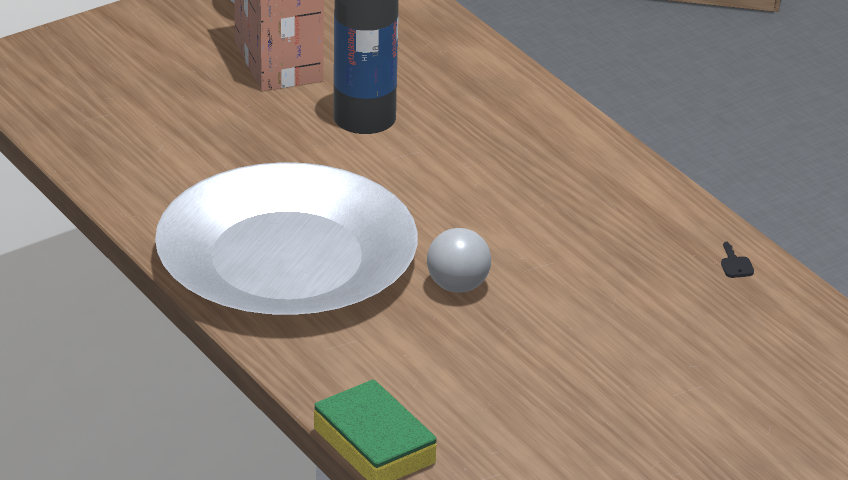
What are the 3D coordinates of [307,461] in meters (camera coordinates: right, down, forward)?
(-0.144, 0.274, 3.666)

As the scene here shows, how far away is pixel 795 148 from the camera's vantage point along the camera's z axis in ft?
14.831

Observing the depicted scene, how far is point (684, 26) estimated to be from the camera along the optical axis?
4.803 meters

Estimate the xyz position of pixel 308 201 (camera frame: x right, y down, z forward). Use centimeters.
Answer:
(-10.5, -3.5, 270.6)

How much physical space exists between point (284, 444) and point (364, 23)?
998mm

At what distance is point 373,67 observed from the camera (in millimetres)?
2772

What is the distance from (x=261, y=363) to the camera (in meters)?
2.523

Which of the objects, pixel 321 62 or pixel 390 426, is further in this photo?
pixel 321 62

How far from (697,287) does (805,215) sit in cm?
178.0

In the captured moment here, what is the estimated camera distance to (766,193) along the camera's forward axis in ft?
14.502

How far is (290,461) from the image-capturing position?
11.968 ft

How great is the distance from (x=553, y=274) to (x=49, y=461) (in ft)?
3.179

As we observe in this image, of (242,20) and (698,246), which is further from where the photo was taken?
(242,20)

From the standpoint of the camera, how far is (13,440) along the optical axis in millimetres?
3356

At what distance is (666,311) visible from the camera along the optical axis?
102.24 inches

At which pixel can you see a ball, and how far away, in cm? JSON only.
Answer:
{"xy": [459, 260], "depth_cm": 257.5}

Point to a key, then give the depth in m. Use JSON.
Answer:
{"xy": [736, 264], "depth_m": 2.651}

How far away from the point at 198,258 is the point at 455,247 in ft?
0.767

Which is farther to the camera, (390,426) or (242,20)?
(242,20)
